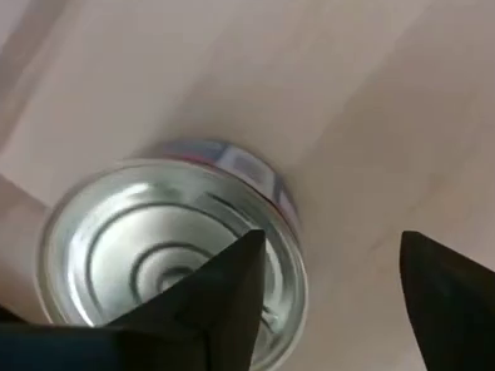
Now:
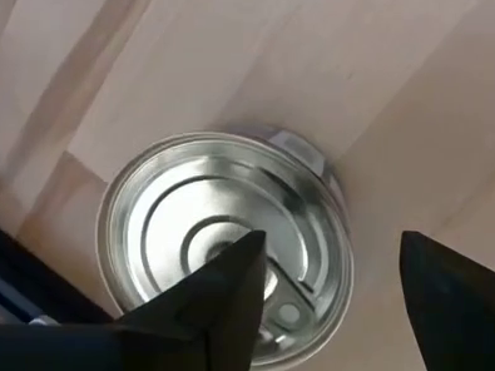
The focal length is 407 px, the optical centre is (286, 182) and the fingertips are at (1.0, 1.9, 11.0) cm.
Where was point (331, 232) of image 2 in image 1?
[286, 256]
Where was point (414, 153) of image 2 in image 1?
[362, 162]
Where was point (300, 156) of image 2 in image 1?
[249, 178]
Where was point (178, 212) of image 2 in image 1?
[125, 238]
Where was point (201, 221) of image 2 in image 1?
[149, 246]
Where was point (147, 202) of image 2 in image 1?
[91, 229]
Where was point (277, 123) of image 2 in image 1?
[224, 138]
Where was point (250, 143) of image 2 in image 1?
[198, 169]
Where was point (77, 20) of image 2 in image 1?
out of view
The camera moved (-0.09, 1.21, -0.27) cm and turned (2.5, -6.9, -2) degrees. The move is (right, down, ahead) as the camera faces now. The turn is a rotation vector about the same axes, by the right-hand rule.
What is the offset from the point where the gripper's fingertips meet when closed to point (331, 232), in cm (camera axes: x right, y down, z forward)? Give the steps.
In image 1: (286, 256)
Lens distortion: small
Without the rotation = (286, 256) rotated by (-2.5, 6.9, 2) degrees = (333, 276)
Shift in y = 276 - 232 = 44 px
Pixels from centre = 276 - 182 = 94 px
Depth = (focal length × move down - pixels from centre × move ahead) / shift = (407 × 1.21 - 94 × (-0.27)) / 44 = (492.47 - (-25.38)) / 44 = 517.85 / 44 = 11.8 cm
Right of the camera = (x - centre x) × depth / focal length = (331 - 286) × 11.8 / 407 = 1.3 cm
Down from the camera = (y - centre y) × depth / focal length = (232 - 182) × 11.8 / 407 = 1.4 cm
From the fingertips = (right, down, depth) - fingertips = (1.3, 1.4, 11.8) - (1.0, 1.9, 11.0) = (0.3, -0.5, 0.8) cm
Is that point where the fingertips would close? maybe
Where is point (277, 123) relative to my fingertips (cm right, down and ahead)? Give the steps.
In image 1: (224, 138)
Lens distortion: small
Without the rotation = (224, 138) rotated by (-2.5, 6.9, 2) degrees = (275, 155)
Shift in y = 155 - 123 = 32 px
Pixels from centre = 155 - 182 = -27 px
Depth = (focal length × move down - pixels from centre × move ahead) / shift = (407 × 1.21 - (-27) × (-0.27)) / 32 = (492.47 - 7.29) / 32 = 485.18 / 32 = 15.2 cm
Right of the camera = (x - centre x) × depth / focal length = (277 - 286) × 15.2 / 407 = -0.3 cm
Down from the camera = (y - centre y) × depth / focal length = (123 - 182) × 15.2 / 407 = -2.2 cm
From the fingertips = (right, down, depth) - fingertips = (-0.3, -2.2, 15.2) - (1.0, 1.9, 11.0) = (-1.3, -4.1, 4.2) cm
Is that point where the fingertips would close? no
